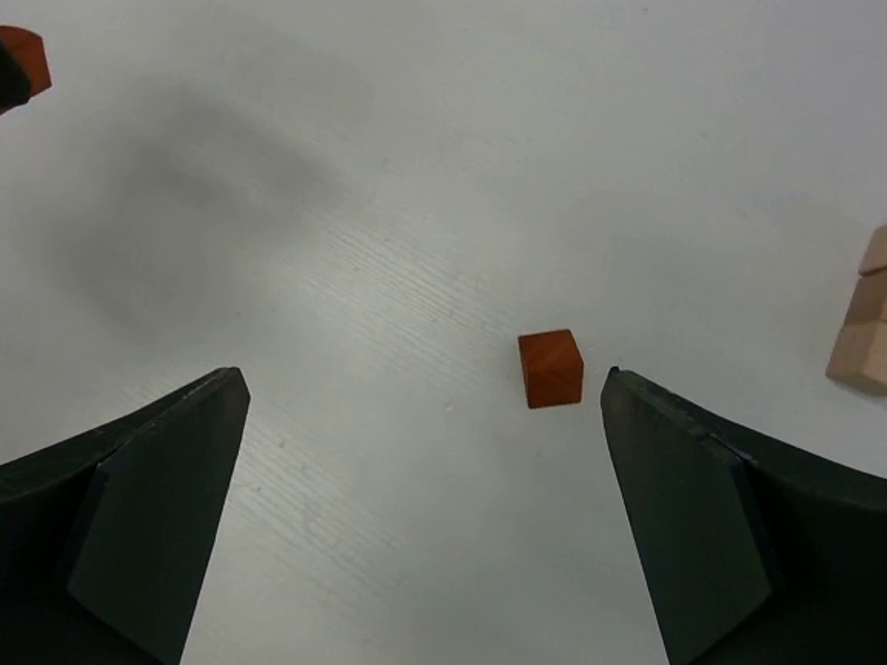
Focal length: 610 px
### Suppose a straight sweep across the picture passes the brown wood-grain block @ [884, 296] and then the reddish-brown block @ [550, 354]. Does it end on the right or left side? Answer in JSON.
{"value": "left"}

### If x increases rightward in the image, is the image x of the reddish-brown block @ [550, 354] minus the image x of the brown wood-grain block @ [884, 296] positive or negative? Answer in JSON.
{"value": "negative"}

